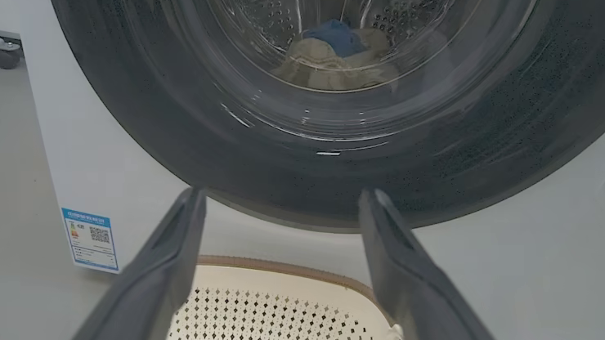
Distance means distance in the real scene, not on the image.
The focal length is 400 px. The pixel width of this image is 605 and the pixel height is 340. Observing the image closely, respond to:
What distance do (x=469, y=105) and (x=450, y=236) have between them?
0.533 ft

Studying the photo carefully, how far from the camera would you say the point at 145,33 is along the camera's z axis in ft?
1.087

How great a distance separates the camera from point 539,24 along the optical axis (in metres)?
0.308

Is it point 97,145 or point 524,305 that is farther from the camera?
point 524,305

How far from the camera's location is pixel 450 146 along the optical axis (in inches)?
14.28

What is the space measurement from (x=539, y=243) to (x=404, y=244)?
1.414 ft

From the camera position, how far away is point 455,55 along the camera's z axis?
36.5 cm

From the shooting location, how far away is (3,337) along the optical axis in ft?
1.583

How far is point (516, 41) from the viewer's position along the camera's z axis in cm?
32.4

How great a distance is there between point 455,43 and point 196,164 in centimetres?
26.7

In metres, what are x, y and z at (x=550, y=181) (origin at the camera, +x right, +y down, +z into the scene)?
(0.238, 0.010, 0.396)

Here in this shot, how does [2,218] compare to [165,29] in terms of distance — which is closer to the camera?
[165,29]

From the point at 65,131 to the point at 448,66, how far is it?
396 millimetres

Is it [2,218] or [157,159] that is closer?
[157,159]

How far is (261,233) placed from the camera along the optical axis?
475 mm

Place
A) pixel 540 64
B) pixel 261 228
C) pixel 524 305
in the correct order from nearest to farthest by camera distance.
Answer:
pixel 540 64
pixel 261 228
pixel 524 305

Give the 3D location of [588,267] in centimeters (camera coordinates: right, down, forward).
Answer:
(53.5, 18.3, 77.9)

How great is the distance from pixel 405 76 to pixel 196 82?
0.204 metres

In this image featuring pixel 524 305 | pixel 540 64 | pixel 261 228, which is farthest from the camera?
pixel 524 305

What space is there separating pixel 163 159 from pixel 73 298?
306 millimetres

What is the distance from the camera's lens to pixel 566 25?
0.298 metres

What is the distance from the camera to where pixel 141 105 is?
1.165 feet

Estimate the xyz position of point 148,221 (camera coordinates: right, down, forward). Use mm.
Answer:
(-188, 63, 482)
